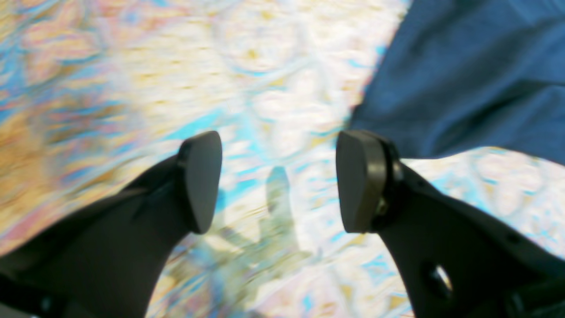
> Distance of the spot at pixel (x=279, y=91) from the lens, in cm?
23.3 centimeters
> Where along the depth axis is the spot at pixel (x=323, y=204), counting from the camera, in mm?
231 millimeters
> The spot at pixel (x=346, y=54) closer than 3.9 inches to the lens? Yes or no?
No
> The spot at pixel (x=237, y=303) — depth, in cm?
21.7 centimeters
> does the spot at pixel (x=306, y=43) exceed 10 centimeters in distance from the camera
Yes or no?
Yes
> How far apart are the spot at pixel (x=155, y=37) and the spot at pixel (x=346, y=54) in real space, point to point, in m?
0.186 meters
